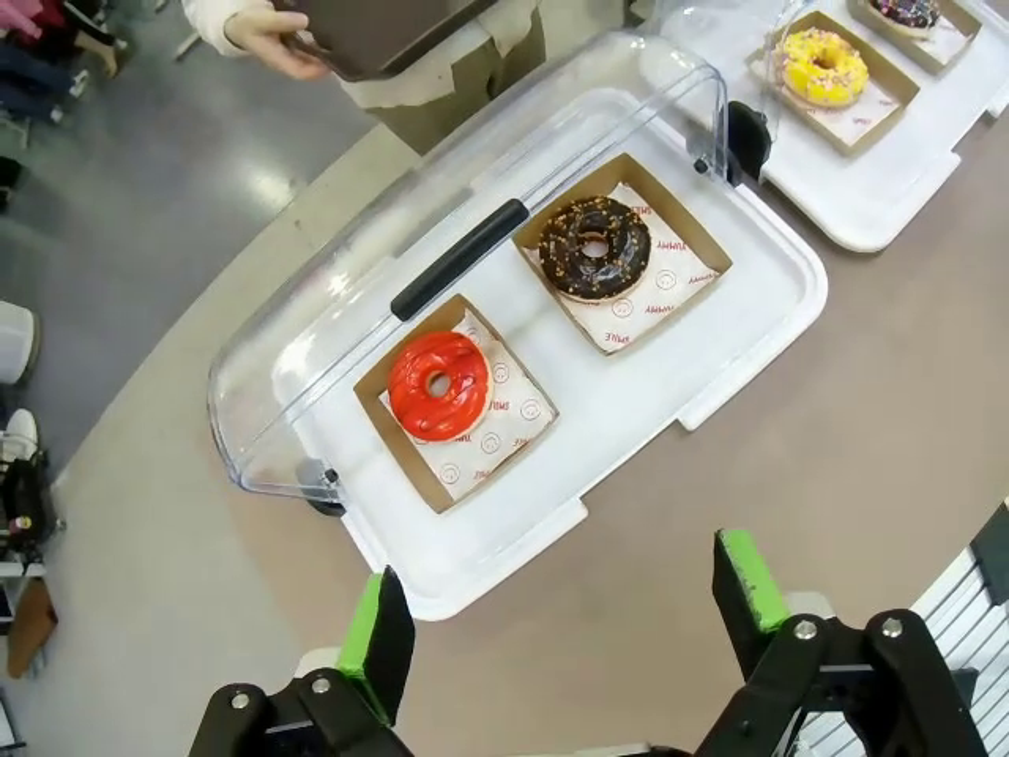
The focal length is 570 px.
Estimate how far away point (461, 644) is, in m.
0.45
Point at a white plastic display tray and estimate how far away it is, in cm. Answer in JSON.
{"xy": [615, 401], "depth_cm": 44.7}
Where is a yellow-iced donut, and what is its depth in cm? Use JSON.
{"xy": [825, 71], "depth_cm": 42.0}
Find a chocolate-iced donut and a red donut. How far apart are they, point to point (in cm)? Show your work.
Chocolate-iced donut: at (593, 220), depth ≈ 45.3 cm
Red donut: at (429, 413), depth ≈ 45.2 cm
Difference in the image plane ≈ 20.7 cm
Depth difference = 45.3 − 45.2 = 0.1 cm
Straight-line distance = √(difference in the image plane² + depth difference²) = √(20.7² + 0.1²) = 20.7 cm
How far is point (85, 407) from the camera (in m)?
1.79
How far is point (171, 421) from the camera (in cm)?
156.6
